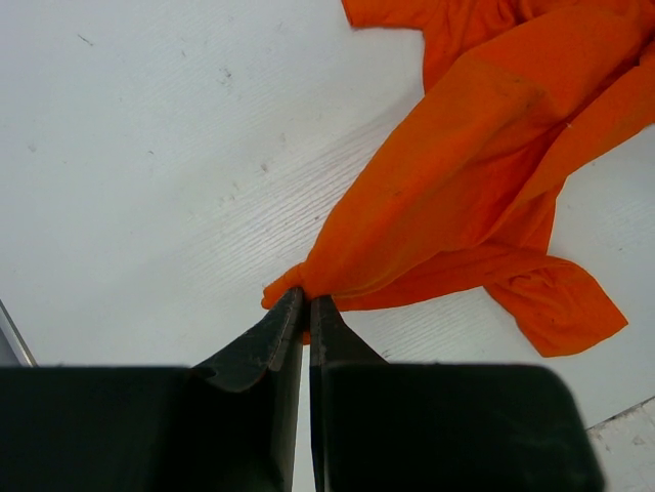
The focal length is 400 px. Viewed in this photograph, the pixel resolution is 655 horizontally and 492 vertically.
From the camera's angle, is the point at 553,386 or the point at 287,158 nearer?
the point at 553,386

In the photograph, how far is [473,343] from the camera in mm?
336

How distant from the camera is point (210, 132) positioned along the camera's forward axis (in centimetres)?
34.6

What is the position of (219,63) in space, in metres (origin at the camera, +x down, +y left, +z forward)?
(-0.163, 0.089, 0.341)

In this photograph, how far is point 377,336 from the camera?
13.47 inches

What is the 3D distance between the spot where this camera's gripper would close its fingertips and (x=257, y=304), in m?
0.21

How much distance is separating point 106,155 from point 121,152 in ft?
0.04

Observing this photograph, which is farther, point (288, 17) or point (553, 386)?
point (288, 17)

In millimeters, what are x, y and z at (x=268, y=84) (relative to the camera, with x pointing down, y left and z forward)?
(-143, 46, 339)

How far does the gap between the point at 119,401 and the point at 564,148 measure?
0.31 metres

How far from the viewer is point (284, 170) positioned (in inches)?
13.49

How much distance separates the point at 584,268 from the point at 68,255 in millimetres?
451

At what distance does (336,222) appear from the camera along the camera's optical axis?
16.0 centimetres

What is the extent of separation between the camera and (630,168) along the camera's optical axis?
1.054 feet

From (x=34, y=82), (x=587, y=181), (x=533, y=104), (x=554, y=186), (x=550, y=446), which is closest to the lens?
(x=550, y=446)

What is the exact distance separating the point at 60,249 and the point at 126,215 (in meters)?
0.07

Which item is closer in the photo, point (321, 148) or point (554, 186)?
point (554, 186)

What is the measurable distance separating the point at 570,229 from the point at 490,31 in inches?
6.76

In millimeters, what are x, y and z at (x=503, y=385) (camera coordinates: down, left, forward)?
(12, -16, 34)

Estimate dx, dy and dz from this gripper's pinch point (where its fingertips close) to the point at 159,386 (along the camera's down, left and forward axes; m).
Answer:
(-0.005, 0.008, -0.116)

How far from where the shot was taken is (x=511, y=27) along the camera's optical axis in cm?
30.9

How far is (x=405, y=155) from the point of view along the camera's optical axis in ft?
0.65

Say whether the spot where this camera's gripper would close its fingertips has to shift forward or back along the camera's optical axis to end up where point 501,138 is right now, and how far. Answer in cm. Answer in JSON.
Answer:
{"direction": "forward", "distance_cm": 11.0}

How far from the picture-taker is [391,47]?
0.33 meters

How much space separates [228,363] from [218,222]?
283 millimetres

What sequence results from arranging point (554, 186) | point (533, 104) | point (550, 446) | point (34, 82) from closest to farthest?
point (550, 446)
point (533, 104)
point (554, 186)
point (34, 82)

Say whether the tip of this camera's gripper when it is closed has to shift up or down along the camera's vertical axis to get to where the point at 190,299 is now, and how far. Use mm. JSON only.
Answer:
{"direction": "down", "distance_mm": 25}
